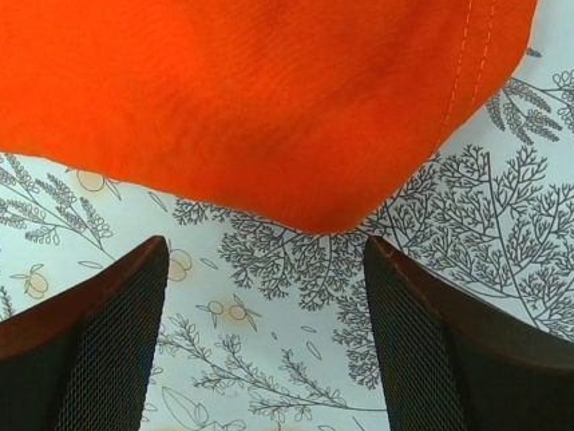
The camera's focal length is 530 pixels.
Query: Checking: how far is pixel <206, 384> from pixel <430, 66>?
A: 7.1 cm B: 34.5 cm C: 15.7 cm
Result: C
Query: So which is further, pixel <395, 158> or pixel <158, 339>?
A: pixel <158, 339> B: pixel <395, 158>
Result: A
Query: Checking: how far is pixel <414, 382> from my camera right now?
A: 10.1 cm B: 4.6 cm
Result: A
Query: is pixel <206, 384> further away than 10 cm from cam
A: No B: Yes
Result: B
Query: I'm trying to figure out if pixel <430, 66> or pixel <240, 174> is closer to the camera. Which?
A: pixel <240, 174> B: pixel <430, 66>
Result: B
Query: What's the depth to pixel <353, 276>?
A: 13.5 cm B: 19.1 cm C: 9.6 cm D: 6.8 cm
Result: B
Query: What's the straight distance from pixel <158, 339> over to pixel <353, 276>?
A: 8.9 cm B: 41.2 cm C: 19.2 cm
Result: A
